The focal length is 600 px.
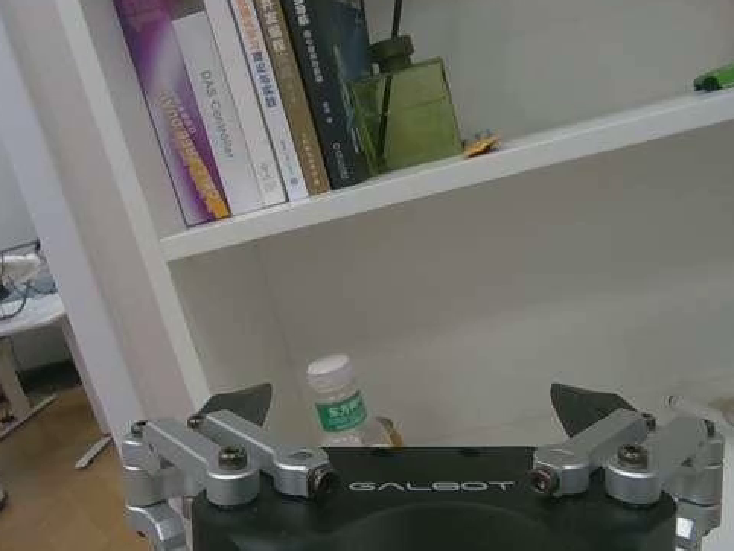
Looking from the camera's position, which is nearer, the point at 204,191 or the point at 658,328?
the point at 204,191

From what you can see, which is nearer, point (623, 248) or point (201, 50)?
point (201, 50)

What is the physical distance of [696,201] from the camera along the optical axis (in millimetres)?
661

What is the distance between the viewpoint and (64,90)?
698 millimetres

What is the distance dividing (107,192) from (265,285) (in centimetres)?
22.1

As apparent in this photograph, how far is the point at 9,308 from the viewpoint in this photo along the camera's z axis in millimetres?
3030

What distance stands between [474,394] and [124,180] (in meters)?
0.474

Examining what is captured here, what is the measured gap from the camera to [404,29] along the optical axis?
64.3 centimetres

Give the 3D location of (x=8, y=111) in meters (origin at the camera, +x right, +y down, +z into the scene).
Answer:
(-0.420, -0.192, 0.703)

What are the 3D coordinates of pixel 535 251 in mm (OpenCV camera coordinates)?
(195, -27, 689)

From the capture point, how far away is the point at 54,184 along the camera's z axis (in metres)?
0.720

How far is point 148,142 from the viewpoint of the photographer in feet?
1.630

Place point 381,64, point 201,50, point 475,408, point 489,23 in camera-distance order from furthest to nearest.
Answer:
point 475,408
point 489,23
point 381,64
point 201,50

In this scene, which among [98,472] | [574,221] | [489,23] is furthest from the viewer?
[98,472]

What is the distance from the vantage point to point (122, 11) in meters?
0.490

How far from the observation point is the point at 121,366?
76.8 cm

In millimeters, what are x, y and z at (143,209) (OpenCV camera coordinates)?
(-174, -52, 470)

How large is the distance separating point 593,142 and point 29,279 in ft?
10.456

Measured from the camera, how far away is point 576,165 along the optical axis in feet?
2.168

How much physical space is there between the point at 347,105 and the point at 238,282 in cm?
22.3

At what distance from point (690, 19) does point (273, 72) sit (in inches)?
17.82

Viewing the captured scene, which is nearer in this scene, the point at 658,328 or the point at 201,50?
the point at 201,50

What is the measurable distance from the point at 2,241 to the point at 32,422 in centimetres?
138.6
